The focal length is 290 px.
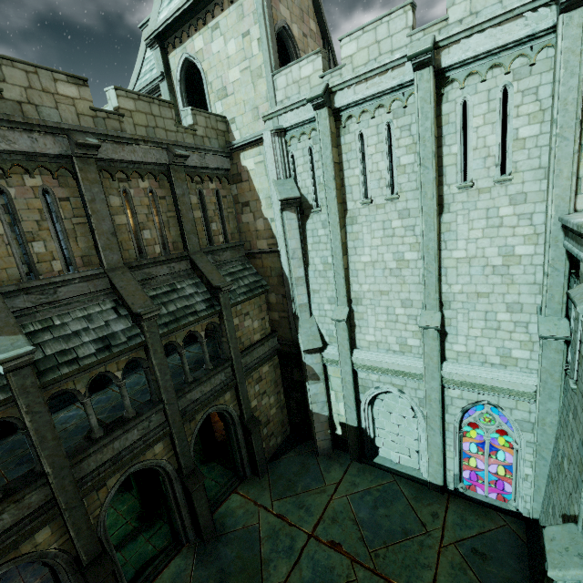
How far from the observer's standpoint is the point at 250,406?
526 inches

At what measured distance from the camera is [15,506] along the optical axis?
6.95 meters

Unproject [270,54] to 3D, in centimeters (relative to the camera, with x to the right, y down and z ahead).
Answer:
(-84, -926, 1138)

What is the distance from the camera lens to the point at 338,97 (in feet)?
34.0

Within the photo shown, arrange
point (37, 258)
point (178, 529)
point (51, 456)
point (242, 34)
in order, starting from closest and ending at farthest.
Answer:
point (51, 456)
point (37, 258)
point (178, 529)
point (242, 34)

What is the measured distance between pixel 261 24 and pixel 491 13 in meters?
7.88

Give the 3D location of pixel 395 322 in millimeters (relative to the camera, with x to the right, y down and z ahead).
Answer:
(4039, 1217, 11289)

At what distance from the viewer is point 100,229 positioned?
9.20 m

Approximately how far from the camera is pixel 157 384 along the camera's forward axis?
382 inches

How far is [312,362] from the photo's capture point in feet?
43.3

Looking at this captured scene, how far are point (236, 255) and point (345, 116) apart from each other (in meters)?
7.52

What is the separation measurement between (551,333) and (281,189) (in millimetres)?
10131

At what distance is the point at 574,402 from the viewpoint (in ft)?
24.6

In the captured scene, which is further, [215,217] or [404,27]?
[215,217]

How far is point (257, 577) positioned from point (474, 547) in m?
7.26

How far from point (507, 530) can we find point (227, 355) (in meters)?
11.8

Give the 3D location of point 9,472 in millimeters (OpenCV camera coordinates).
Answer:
(-8674, 5563, 8969)

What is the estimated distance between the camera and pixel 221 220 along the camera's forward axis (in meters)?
13.8

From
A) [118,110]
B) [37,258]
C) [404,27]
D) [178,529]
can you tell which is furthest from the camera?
[178,529]

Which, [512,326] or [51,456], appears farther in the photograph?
[512,326]

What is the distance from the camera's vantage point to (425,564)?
940 centimetres

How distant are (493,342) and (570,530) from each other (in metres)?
5.49

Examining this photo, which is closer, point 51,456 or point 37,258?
point 51,456
